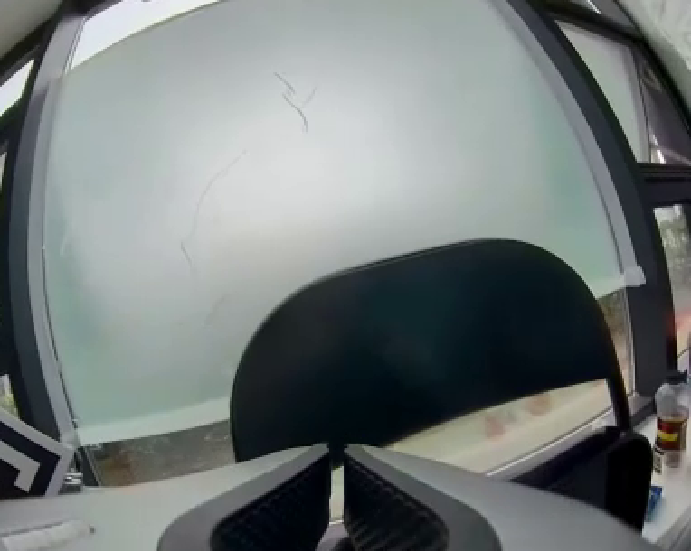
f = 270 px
The backrest @ (435, 338) sits 25.0 centimetres from the camera.
Of pixel (444, 338) and pixel (447, 159), the one sitting further away is pixel (447, 159).
Pixel (348, 378) has a depth from the camera of 23.7 centimetres.
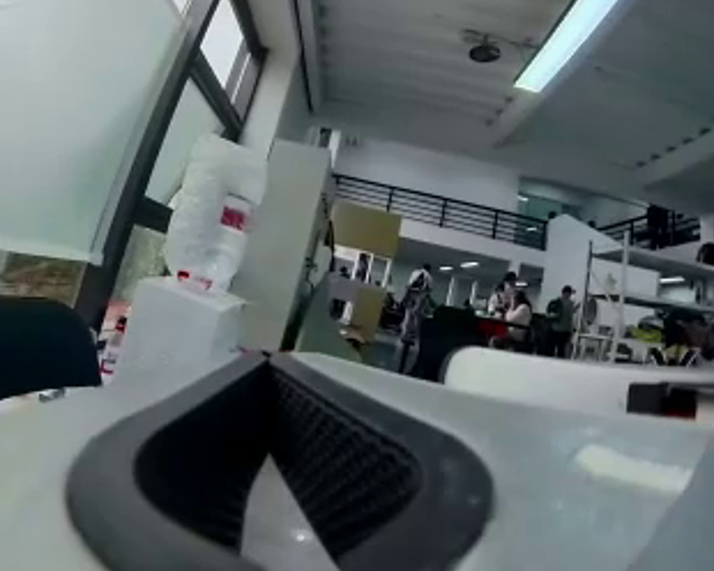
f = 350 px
Pixel (298, 130) sits 288.8 centimetres from the camera.
Of pixel (371, 309) and pixel (565, 54), the one sitting further away is pixel (371, 309).
Pixel (245, 219) has a depth from the camera of 96.0 centimetres.
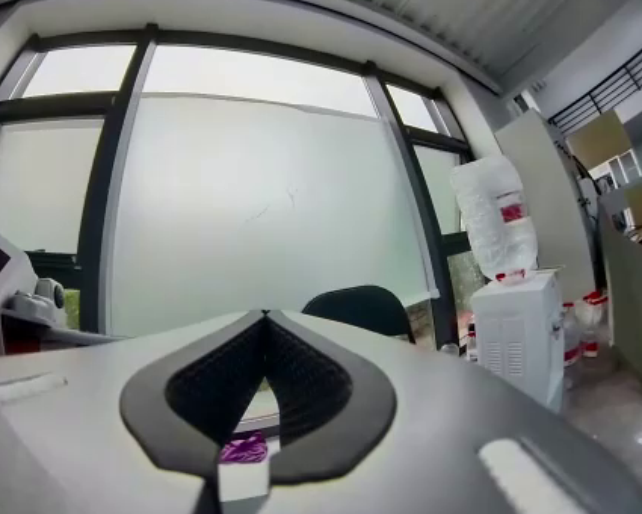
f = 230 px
Pixel (251, 27) sits 94.5 centimetres from the camera.
Of the chair @ (357, 307) and pixel (423, 213), the one sitting further away is pixel (423, 213).
Pixel (459, 292) has a depth from the camera of 150.9 centimetres.
